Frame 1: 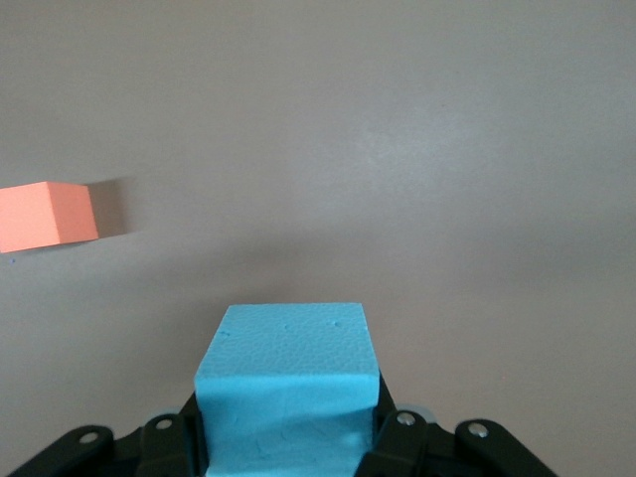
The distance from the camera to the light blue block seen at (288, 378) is 117 millimetres.
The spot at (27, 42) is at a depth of 402 millimetres.
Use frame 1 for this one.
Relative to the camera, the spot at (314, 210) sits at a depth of 412 millimetres.
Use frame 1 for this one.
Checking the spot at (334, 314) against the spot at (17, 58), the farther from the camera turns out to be the spot at (17, 58).
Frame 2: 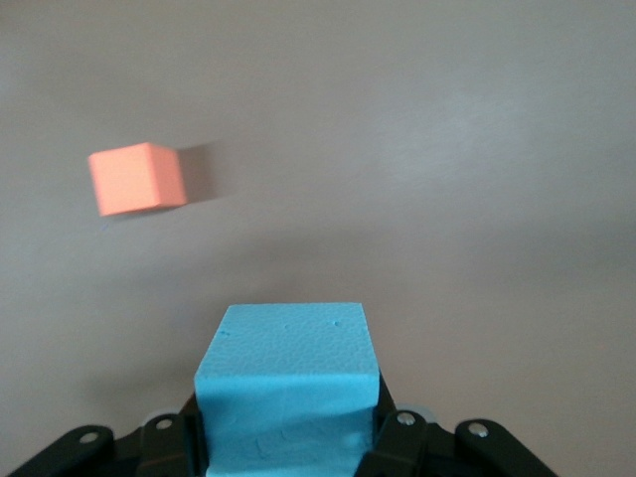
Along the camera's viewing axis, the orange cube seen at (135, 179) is 364 millimetres out.
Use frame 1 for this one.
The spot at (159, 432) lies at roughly 108 millimetres from the camera.
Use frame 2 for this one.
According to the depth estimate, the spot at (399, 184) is 406 millimetres from the camera.
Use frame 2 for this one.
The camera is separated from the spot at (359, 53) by 395 millimetres.
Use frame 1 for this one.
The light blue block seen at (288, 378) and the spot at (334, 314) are 46 millimetres apart.
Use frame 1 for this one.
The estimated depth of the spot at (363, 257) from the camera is 415 millimetres.
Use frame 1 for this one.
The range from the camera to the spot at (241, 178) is 410 millimetres.
